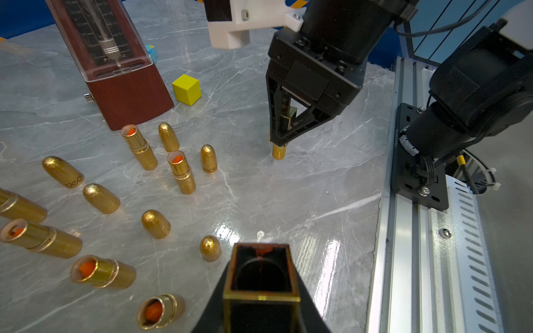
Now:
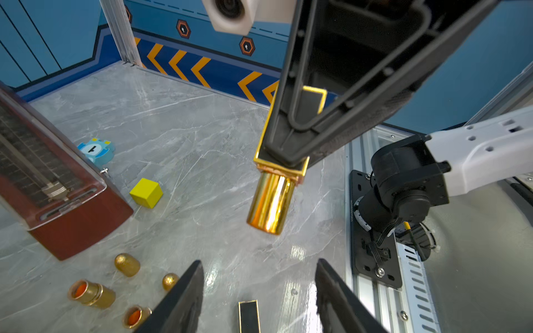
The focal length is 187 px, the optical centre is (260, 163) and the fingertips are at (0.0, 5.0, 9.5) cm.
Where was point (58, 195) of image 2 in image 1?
[112, 54]
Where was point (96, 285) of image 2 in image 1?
[143, 138]
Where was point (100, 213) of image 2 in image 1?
[146, 89]
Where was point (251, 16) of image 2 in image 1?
out of view
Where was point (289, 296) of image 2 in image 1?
[321, 195]
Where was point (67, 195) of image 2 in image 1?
[119, 60]
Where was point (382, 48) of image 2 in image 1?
out of view
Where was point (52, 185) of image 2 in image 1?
[107, 39]
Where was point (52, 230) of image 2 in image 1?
[106, 90]
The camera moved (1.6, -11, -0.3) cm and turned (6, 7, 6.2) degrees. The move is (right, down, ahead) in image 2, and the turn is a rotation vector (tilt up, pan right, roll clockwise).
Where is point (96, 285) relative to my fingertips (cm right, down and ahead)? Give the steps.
Same point in image 1: (143, 138)
Lens distortion: small, but non-square pixels can throw off triangulation
Depth by eye ≈ 19.7 cm
Right of the camera ≈ -17.3 cm
Down from the camera ≈ 12.1 cm
Offset = (right, down, depth) - fingertips = (-17.3, 12.1, 19.7) - (0.0, 5.0, 9.5) = (-17.3, 7.1, 10.2) cm
Would the fingertips close on that exact spot? no
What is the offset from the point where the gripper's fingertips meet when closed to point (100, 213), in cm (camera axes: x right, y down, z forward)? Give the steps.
Same point in image 1: (146, 89)
Lens distortion: small, but non-square pixels can throw off triangulation
Depth by eye ≈ 24.7 cm
Right of the camera ≈ -21.1 cm
Down from the camera ≈ 6.3 cm
Offset = (right, down, depth) - fingertips = (-21.1, 6.3, 24.7) - (0.0, 5.0, 9.5) = (-21.1, 1.3, 15.2) cm
Would the fingertips close on that exact spot? no
